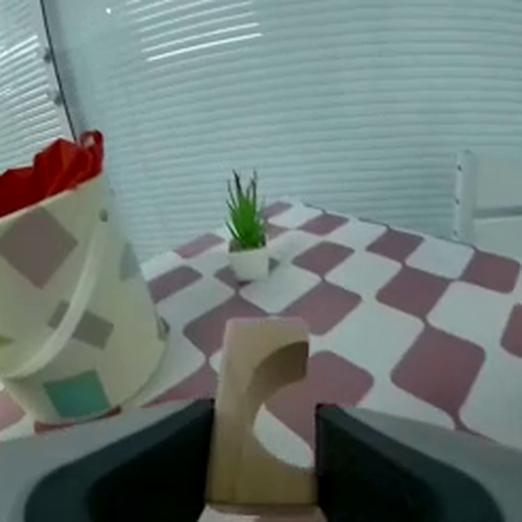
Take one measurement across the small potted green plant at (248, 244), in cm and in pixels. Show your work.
Actual span ≈ 12.4 cm
Edge pixels: (248, 182), (248, 280)
Span in the image = 280 - 182 = 98 px
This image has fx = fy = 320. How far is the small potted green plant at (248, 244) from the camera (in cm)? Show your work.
Depth = focal length * actual span / span in the image = 320 * 12.4 / 98 = 40.5 cm
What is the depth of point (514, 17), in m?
0.446
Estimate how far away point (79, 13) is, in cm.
56.6
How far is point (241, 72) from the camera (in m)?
0.599
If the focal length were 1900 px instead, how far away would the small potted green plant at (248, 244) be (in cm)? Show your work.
Depth = focal length * actual span / span in the image = 1900 * 12.4 / 98 = 240.4 cm
